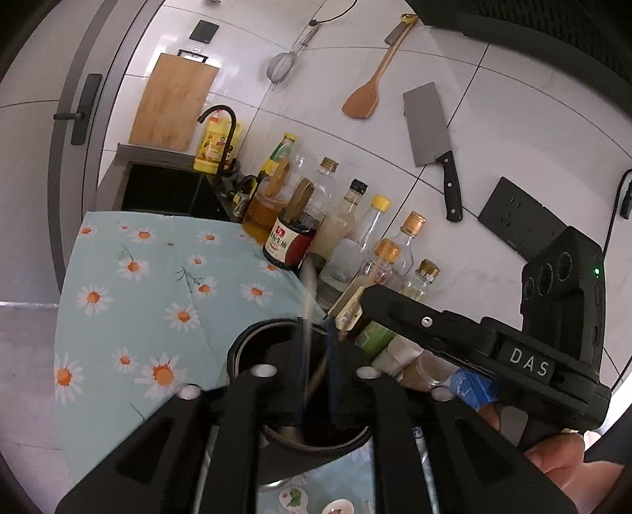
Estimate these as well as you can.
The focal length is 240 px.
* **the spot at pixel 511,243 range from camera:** 29 cm
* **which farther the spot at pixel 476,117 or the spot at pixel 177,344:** The spot at pixel 476,117
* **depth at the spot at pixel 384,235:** 46 cm
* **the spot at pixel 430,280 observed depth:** 36 cm
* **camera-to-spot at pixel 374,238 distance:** 45 cm
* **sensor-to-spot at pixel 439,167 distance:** 38 cm
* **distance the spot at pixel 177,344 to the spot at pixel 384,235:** 40 cm
